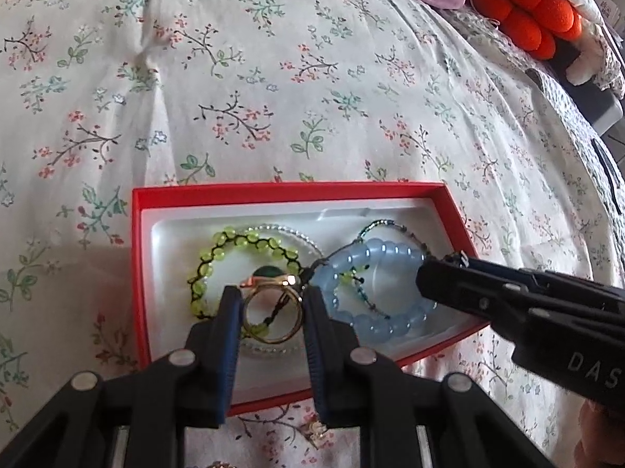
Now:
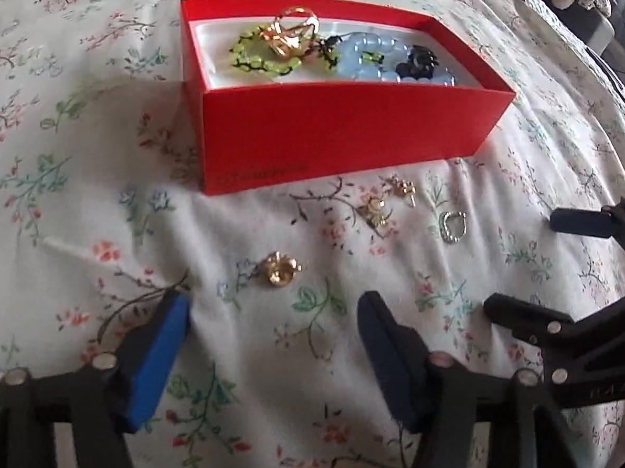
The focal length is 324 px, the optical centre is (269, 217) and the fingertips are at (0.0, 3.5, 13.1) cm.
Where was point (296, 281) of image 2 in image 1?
out of view
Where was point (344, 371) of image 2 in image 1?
out of view
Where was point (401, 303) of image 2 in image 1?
out of view
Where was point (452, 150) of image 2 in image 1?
[414, 354]
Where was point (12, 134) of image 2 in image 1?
out of view
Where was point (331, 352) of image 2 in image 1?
out of view
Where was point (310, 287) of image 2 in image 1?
out of view
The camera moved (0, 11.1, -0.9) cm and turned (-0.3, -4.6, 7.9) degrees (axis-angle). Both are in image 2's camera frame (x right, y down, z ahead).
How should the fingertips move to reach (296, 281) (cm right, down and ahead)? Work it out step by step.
In image 1: out of view, so can't triangulate
Depth ≈ 13.2 cm
Right of the camera = (x − centre x) × depth ÷ focal length = (296 − 269) × 13.2 ÷ 324 = 1.1 cm
Down from the camera = (y − centre y) × depth ÷ focal length = (281 − 217) × 13.2 ÷ 324 = 2.6 cm
Offset = (right, down, depth) − fingertips = (1.1, 2.6, 13.2) − (0.0, 3.5, 13.1) = (1.1, -0.9, 0.1) cm
Would the fingertips close on that exact spot? yes
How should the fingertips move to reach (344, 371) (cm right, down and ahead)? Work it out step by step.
In image 1: out of view, so can't triangulate
Depth ≈ 11.3 cm
Right of the camera ≈ 2.9 cm
Down from the camera ≈ 6.0 cm
Offset = (right, down, depth) − fingertips = (2.9, 6.0, 11.3) − (0.0, 3.5, 13.1) = (2.9, 2.5, -1.8) cm
Would the fingertips close on that exact spot? no
